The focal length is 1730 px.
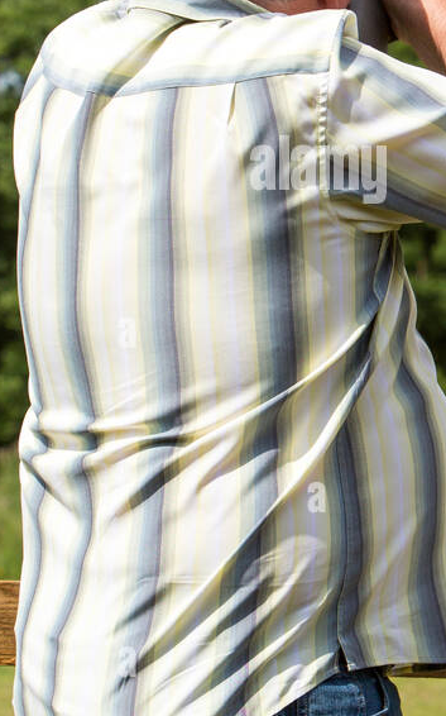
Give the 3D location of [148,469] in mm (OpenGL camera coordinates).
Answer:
(-90, -134, -2112)

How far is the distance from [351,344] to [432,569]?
316 mm

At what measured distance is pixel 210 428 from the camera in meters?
2.10

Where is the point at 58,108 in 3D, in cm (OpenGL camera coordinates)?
(-21, 32, -222)

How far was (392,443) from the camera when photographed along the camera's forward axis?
215 cm

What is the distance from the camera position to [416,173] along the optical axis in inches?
81.5

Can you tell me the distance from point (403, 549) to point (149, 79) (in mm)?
665

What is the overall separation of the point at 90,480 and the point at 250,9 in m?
0.63

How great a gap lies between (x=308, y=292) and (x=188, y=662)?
46cm

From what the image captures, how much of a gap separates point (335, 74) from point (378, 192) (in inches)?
6.1

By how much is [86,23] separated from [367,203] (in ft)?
1.64

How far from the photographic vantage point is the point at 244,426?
82.0 inches

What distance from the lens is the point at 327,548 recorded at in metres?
2.11

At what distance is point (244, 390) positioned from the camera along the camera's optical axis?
209 cm

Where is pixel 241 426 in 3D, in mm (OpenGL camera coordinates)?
(23, -82, -2082)

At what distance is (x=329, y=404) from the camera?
2108mm

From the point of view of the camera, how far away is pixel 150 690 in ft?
6.90

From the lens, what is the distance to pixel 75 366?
220 centimetres
